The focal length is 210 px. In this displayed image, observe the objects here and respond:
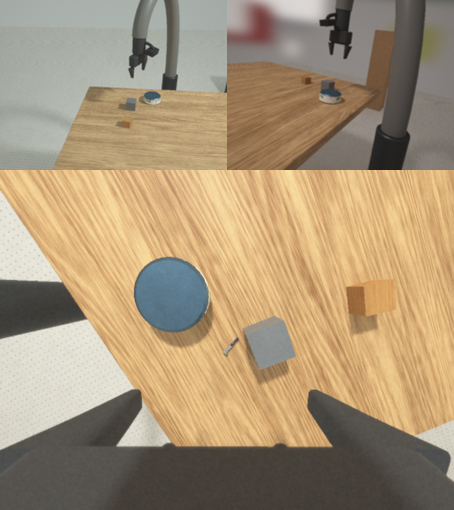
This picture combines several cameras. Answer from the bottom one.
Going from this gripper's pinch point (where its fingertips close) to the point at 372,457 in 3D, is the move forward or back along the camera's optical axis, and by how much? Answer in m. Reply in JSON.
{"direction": "back", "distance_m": 0.067}

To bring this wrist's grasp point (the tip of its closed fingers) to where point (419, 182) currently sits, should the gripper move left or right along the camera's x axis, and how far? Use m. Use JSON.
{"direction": "right", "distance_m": 0.226}

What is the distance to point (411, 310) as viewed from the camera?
0.28 m

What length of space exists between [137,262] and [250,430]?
0.928ft

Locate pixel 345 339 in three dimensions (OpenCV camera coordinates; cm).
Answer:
(16.2, -0.1, 28.8)

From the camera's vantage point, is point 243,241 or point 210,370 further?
point 210,370

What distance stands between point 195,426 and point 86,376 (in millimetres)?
1228

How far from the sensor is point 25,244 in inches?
42.39

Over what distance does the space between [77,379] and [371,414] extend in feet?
4.79

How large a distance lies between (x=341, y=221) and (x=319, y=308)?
0.344ft

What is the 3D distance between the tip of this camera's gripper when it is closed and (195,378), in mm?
181

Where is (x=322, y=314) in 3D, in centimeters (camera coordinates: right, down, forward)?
(12.7, -3.4, 28.0)

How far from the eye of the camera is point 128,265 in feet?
0.86

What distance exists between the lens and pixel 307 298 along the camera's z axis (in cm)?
27.4

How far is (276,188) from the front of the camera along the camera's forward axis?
24.4 centimetres

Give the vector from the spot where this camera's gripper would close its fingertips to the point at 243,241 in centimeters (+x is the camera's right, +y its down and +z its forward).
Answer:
(2.1, -15.5, 13.3)

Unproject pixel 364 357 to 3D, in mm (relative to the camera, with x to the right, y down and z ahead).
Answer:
(192, 24, 295)

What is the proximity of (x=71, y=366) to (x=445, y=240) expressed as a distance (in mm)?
1559

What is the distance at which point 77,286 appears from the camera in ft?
0.87

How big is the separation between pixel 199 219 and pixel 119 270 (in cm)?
11.5

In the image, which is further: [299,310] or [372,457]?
[299,310]

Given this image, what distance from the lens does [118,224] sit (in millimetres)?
250

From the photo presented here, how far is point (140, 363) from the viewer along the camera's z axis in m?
0.29

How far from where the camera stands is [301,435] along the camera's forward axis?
32.4 cm
